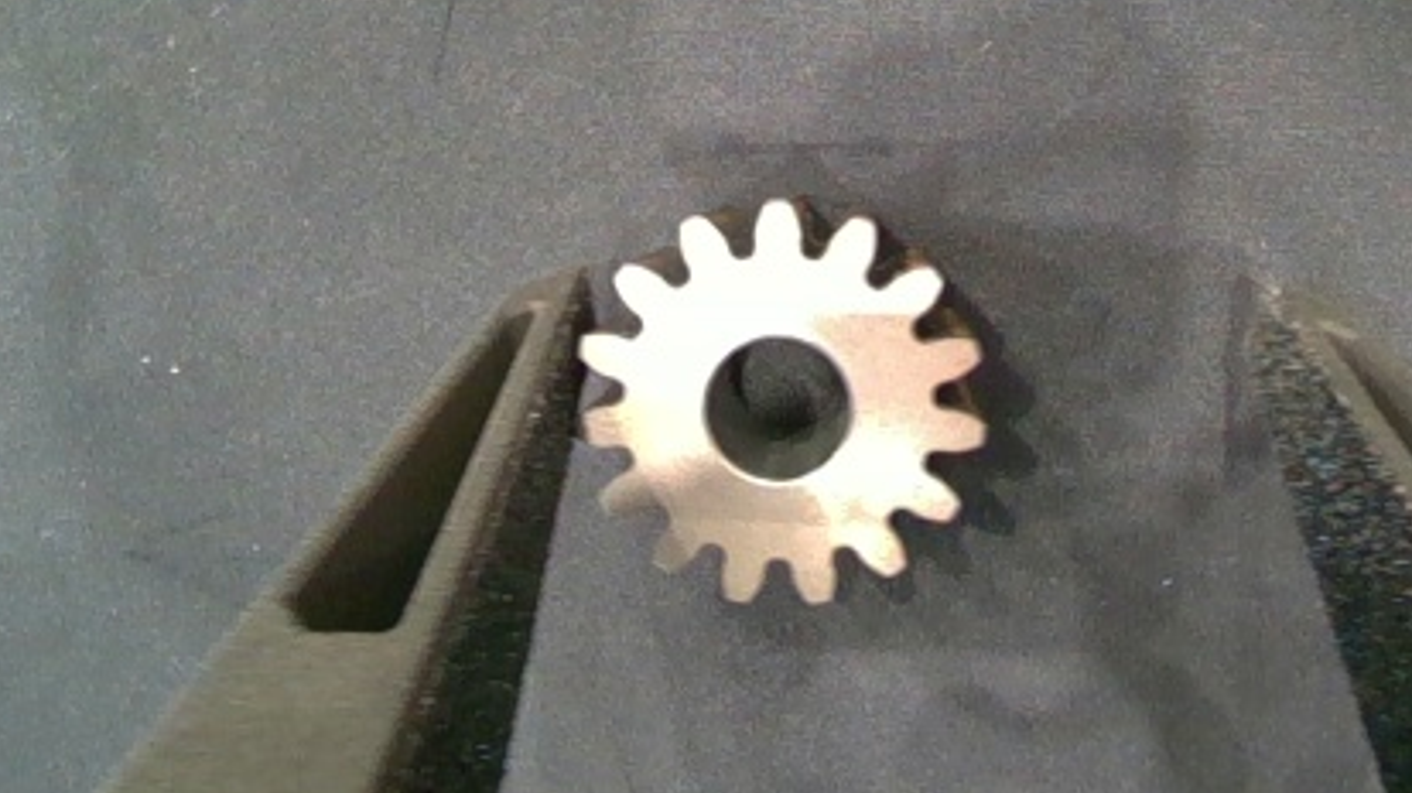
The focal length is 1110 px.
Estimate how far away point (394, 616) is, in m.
0.087
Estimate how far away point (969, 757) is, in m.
0.145
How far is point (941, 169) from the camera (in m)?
0.132
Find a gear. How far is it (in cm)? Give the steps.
Position in the image: (781, 487)
Edge pixels: (588, 412), (933, 397)
Size in pixels = sqrt((933 - 588)^2 + (412 - 397)^2) = 345 px
Physical size: about 3.6 cm
Depth = focal length * physical size / size in pixels = 1110 * 3.6 / 345 = 11.6 cm
